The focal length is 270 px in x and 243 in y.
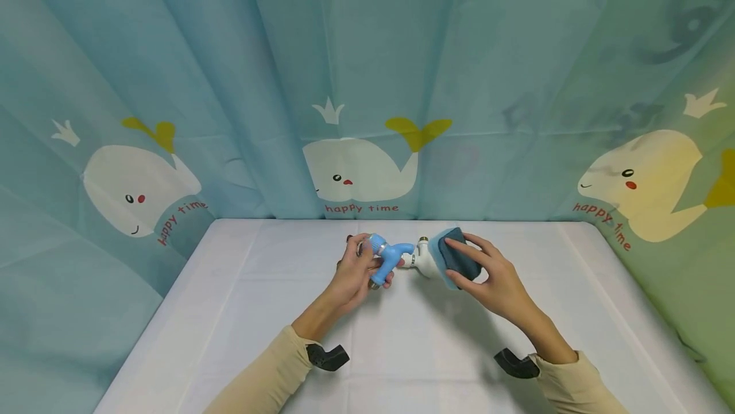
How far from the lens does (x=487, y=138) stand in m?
0.50

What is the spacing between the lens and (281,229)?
700 mm

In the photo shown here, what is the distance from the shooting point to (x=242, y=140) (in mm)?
511

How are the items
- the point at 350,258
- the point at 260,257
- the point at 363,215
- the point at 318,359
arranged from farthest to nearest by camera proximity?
the point at 363,215 > the point at 260,257 > the point at 350,258 > the point at 318,359

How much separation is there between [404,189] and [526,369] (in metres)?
0.40

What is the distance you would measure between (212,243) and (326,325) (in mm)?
415

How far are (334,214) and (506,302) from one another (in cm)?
44.6

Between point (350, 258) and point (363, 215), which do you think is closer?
point (350, 258)

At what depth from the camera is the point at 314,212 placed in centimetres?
69.3

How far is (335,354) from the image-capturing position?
15.00 inches

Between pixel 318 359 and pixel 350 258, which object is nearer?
pixel 318 359

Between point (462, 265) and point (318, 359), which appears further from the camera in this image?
point (462, 265)

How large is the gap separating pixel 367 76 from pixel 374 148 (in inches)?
5.90

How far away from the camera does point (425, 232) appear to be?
2.183ft

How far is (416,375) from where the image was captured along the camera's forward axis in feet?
1.49

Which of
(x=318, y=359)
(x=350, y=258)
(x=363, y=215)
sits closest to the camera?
(x=318, y=359)

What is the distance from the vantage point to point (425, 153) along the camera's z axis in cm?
53.3

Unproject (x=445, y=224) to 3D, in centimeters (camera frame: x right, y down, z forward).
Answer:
(19.9, 5.3, 69.4)

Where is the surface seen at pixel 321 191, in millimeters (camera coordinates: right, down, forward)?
(-105, -36, 617)

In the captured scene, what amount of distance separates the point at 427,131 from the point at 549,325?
1.234 feet

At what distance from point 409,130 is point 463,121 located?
0.09 m

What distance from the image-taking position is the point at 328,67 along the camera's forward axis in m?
0.38

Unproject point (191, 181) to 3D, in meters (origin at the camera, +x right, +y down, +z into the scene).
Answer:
(-0.406, -0.063, 0.625)
